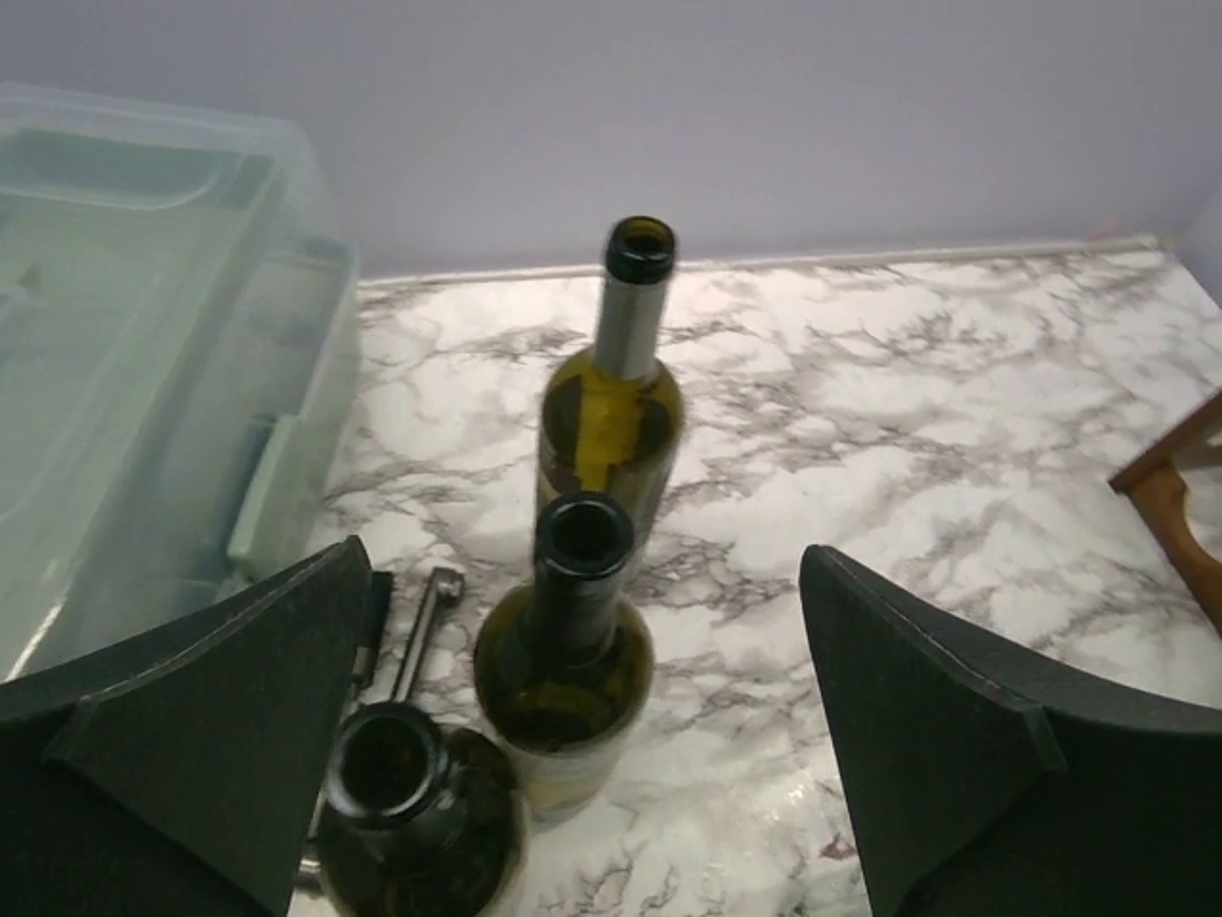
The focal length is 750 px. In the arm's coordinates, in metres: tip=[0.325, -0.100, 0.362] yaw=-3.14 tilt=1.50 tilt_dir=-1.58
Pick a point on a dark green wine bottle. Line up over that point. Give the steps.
Dark green wine bottle: at (562, 648)
Spot straight below the gripper: (532, 851)
Error right in the picture: about 0.002 m
Error up in the picture: about 0.027 m
Picture right, in the arm's axes = (cos(yaw), sin(yaw)) = (cos(-3.14), sin(-3.14)) = (-1.000, -0.002)
Picture up, in the arm's axes = (-sin(yaw), cos(yaw)) = (0.002, -1.000)
Move = error right * picture right + error up * picture up = 0.002 * (-1.000, -0.002) + 0.027 * (0.002, -1.000) = (-0.002, -0.027) m
Target = tip + move = (0.325, -0.100) + (-0.002, -0.027) = (0.323, -0.127) m
Distance to move = sqrt((-0.002)^2 + (-0.027)^2) = 0.027 m
Lined up already (within 0.02 m)? 0.027 >= 0.02, so no
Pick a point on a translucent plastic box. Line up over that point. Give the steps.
Translucent plastic box: at (180, 272)
Spot straight below the gripper: (532, 851)
Error right in the picture: about -0.193 m
Error up in the picture: about 0.218 m
Picture right, in the arm's axes = (cos(yaw), sin(yaw)) = (cos(-3.14), sin(-3.14)) = (-1.000, -0.002)
Picture up, in the arm's axes = (-sin(yaw), cos(yaw)) = (0.002, -1.000)
Move = error right * picture right + error up * picture up = -0.193 * (-1.000, -0.002) + 0.218 * (0.002, -1.000) = (0.193, -0.218) m
Target = tip + move = (0.325, -0.100) + (0.193, -0.218) = (0.518, -0.318) m
Distance to move = sqrt(0.193^2 + (-0.218)^2) = 0.291 m
Lined up already (within 0.02 m)? 0.291 >= 0.02, so no
